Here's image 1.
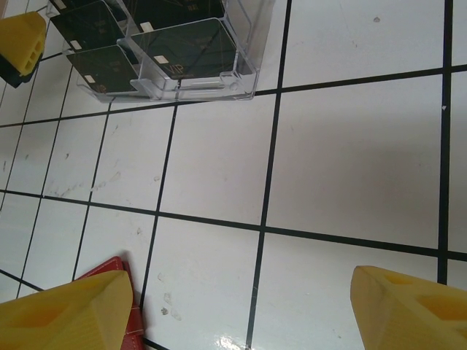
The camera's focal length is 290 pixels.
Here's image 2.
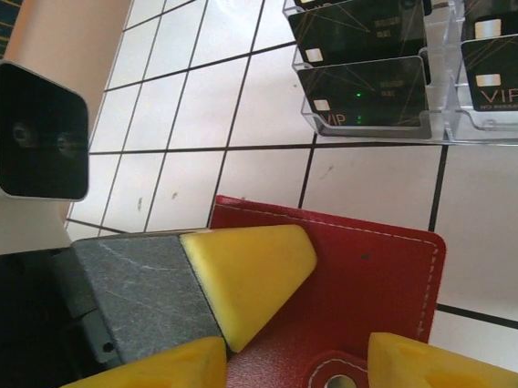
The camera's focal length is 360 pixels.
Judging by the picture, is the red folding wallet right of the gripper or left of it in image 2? right
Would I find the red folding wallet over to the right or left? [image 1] left
